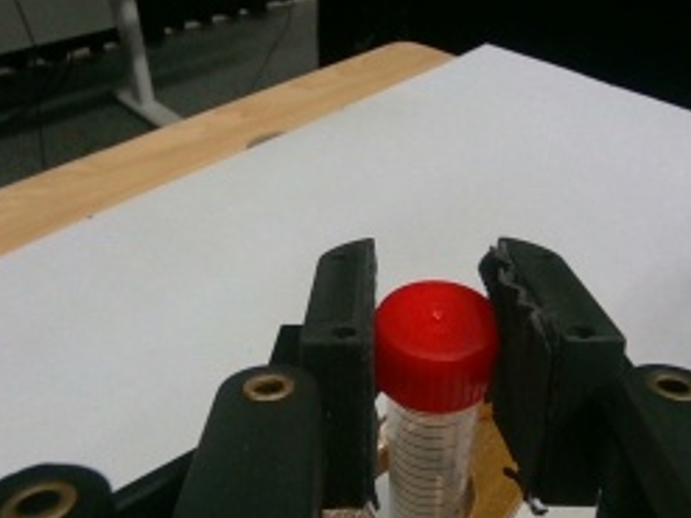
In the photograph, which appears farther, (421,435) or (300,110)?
(300,110)

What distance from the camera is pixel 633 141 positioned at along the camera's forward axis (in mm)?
427

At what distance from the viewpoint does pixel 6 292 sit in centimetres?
29.4

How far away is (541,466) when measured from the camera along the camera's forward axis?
7.6 cm

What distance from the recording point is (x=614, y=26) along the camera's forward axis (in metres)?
0.952

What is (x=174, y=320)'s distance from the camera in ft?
0.925

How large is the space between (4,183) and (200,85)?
0.687m

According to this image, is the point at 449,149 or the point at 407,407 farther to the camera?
the point at 449,149

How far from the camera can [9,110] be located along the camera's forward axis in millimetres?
1789

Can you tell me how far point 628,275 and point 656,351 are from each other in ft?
0.176

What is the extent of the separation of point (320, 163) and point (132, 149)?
14.4 centimetres

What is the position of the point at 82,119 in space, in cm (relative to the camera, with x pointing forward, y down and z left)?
(175.4, -39.3, 73.7)

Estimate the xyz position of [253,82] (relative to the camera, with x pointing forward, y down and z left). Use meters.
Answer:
(1.970, -0.562, 0.292)

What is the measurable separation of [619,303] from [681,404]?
0.253m

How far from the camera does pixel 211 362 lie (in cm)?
26.2

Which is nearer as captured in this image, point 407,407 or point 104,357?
point 407,407

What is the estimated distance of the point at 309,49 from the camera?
221.2 centimetres

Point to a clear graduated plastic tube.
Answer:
(429,421)
